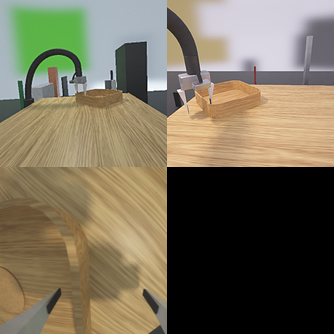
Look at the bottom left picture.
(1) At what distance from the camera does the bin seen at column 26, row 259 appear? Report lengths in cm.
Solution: 15.5
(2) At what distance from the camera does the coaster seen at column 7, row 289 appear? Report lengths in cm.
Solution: 16.7
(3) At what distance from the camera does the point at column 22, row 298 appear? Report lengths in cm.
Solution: 16.4
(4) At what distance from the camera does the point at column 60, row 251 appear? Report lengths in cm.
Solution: 14.6
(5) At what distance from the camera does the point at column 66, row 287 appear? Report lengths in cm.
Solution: 15.3
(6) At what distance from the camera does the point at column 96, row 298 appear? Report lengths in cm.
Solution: 15.3
